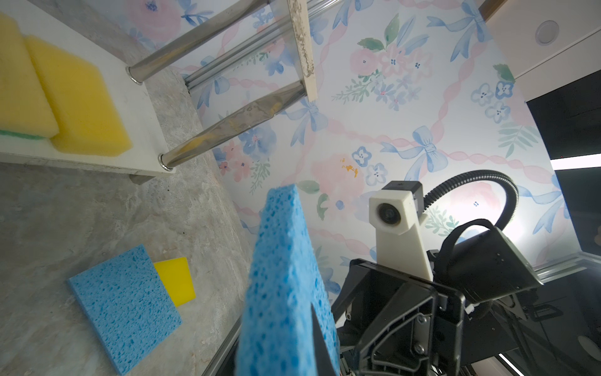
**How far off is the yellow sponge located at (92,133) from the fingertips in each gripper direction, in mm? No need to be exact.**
224 mm to the left, then 38 mm up, then 180 mm forward.

